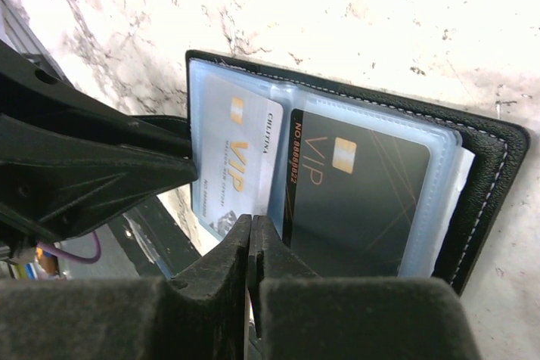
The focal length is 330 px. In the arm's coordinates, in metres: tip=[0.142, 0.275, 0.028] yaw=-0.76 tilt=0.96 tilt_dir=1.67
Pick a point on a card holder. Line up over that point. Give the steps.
Card holder: at (497, 140)
Going straight down, the gripper lands at: (281, 210)
Error right in the picture ≈ 0.084 m
Error up in the picture ≈ 0.047 m
Picture right, in the arm's axes = (cos(yaw), sin(yaw)) = (cos(-0.76), sin(-0.76)) = (0.725, -0.689)
Picture up, in the arm's axes = (-sin(yaw), cos(yaw)) = (0.689, 0.725)
Move = error right * picture right + error up * picture up = 0.084 * (0.725, -0.689) + 0.047 * (0.689, 0.725) = (0.093, -0.024) m
Target = tip + move = (0.142, 0.275) + (0.093, -0.024) = (0.235, 0.251) m
Length of the move = sqrt(0.093^2 + (-0.024)^2) = 0.096 m
Lined up to begin with (within 0.02 m)? 0.096 >= 0.02, so no
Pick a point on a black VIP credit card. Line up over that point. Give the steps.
Black VIP credit card: at (357, 170)
Going straight down, the gripper lands at: (281, 210)
Error right in the picture ≈ 0.046 m
Error up in the picture ≈ 0.031 m
Picture right, in the arm's axes = (cos(yaw), sin(yaw)) = (cos(-0.76), sin(-0.76)) = (0.725, -0.689)
Picture up, in the arm's axes = (-sin(yaw), cos(yaw)) = (0.689, 0.725)
Move = error right * picture right + error up * picture up = 0.046 * (0.725, -0.689) + 0.031 * (0.689, 0.725) = (0.055, -0.009) m
Target = tip + move = (0.142, 0.275) + (0.055, -0.009) = (0.197, 0.266) m
Length of the move = sqrt(0.055^2 + (-0.009)^2) = 0.056 m
Lined up to begin with (within 0.02 m)? 0.056 >= 0.02, so no
